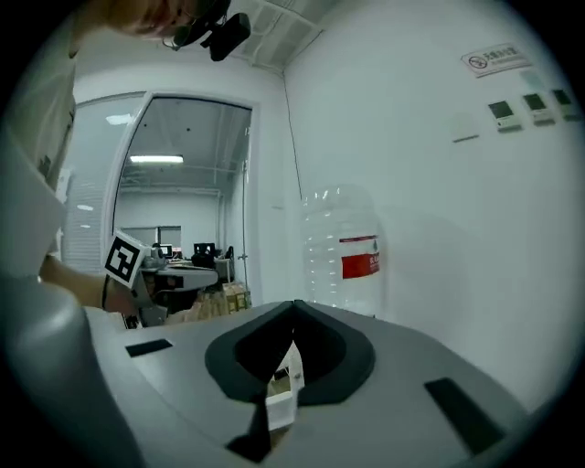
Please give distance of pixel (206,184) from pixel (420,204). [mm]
Somewhere around 4766 millimetres.

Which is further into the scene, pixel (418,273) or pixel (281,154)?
Farther: pixel (281,154)

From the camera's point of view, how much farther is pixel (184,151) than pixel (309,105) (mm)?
It's 1850 millimetres farther away.

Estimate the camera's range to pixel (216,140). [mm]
Around 2475 millimetres.

